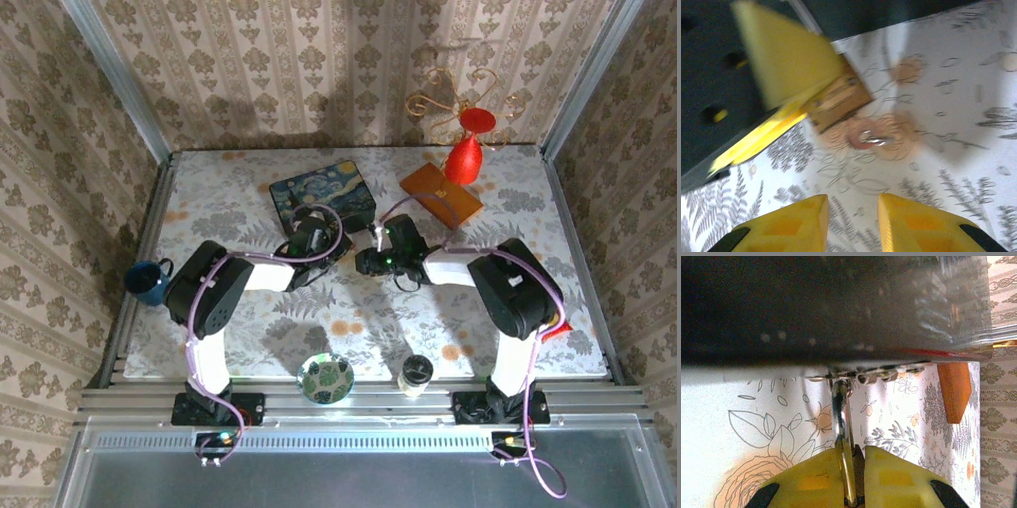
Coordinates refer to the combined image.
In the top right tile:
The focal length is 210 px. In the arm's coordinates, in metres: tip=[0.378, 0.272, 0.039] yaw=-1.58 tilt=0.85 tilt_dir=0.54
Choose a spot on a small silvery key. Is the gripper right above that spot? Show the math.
Small silvery key: at (874, 140)
Spot straight below the gripper: (875, 199)
Error right in the image: about 0.002 m
Error up in the image: about 0.033 m
Image right, in the arm's axes = (cos(yaw), sin(yaw)) = (cos(-1.58), sin(-1.58)) = (-0.009, -1.000)
Image up, in the arm's axes = (-sin(yaw), cos(yaw)) = (1.000, -0.009)
Move = error right * image right + error up * image up = 0.002 * (-0.009, -1.000) + 0.033 * (1.000, -0.009) = (0.033, -0.002) m
Goal = tip + move = (0.378, 0.272) + (0.033, -0.002) = (0.411, 0.270) m
Length of the move = sqrt(0.033^2 + (-0.002)^2) = 0.033 m
Lined up (within 0.02 m)? 0.033 >= 0.02, so no
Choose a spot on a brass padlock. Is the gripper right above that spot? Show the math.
Brass padlock: at (839, 100)
Spot straight below the gripper: (875, 199)
Error right in the image: about 0.005 m (measured parallel to the ground, though from here the point appears left of the landing spot)
Error up in the image: about 0.043 m
Image right, in the arm's axes = (cos(yaw), sin(yaw)) = (cos(-1.58), sin(-1.58)) = (-0.009, -1.000)
Image up, in the arm's axes = (-sin(yaw), cos(yaw)) = (1.000, -0.009)
Move = error right * image right + error up * image up = 0.005 * (-0.009, -1.000) + 0.043 * (1.000, -0.009) = (0.043, -0.005) m
Goal = tip + move = (0.378, 0.272) + (0.043, -0.005) = (0.421, 0.267) m
Length of the move = sqrt(0.043^2 + (-0.005)^2) = 0.043 m
Lined up (within 0.02 m)? 0.043 >= 0.02, so no
